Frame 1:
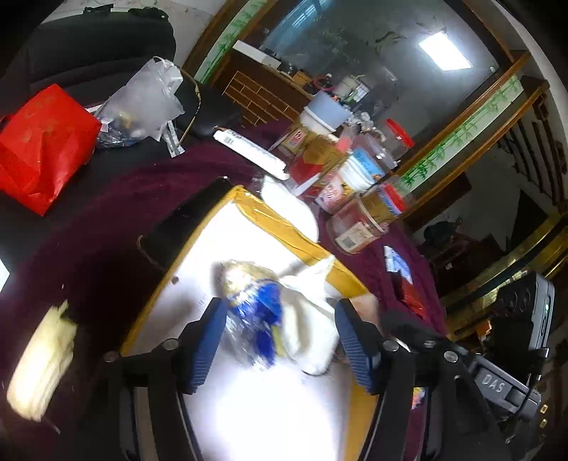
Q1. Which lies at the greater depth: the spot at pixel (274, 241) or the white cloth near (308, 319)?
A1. the spot at pixel (274, 241)

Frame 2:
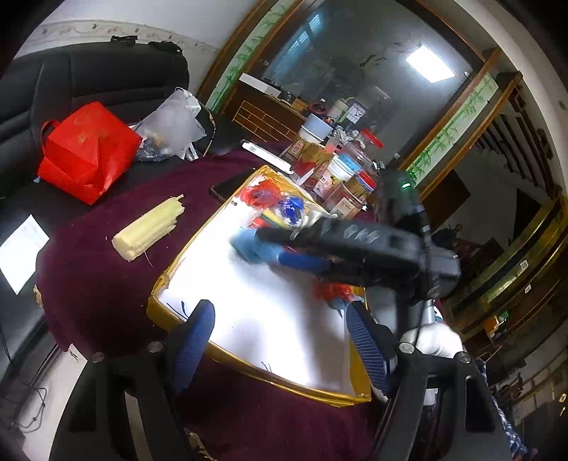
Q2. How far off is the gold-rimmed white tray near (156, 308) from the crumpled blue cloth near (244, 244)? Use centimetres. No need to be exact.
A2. 12 cm

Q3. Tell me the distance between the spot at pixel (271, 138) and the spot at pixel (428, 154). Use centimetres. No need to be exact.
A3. 112 cm

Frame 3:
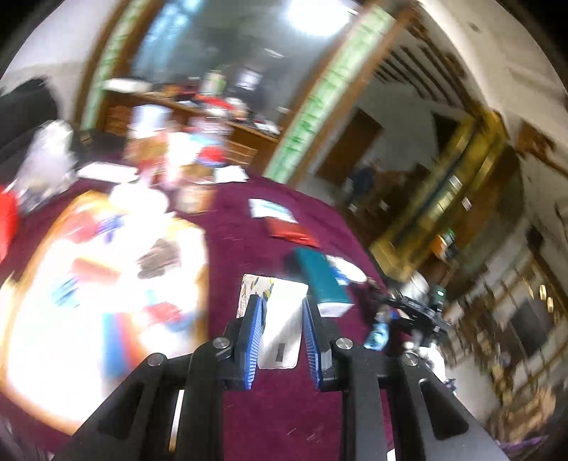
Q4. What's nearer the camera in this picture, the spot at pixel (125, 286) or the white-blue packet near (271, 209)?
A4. the spot at pixel (125, 286)

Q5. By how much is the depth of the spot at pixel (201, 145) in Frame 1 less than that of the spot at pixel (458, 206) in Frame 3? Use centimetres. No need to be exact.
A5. 146 cm

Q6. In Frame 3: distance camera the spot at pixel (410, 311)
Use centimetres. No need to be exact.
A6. 37 cm

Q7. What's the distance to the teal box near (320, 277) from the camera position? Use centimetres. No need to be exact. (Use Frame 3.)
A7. 41 cm

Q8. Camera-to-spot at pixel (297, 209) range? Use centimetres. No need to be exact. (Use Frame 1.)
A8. 35 cm

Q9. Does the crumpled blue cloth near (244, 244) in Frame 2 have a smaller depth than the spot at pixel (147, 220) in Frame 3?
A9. yes

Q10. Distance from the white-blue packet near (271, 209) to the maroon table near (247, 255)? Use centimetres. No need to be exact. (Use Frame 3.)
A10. 22 cm

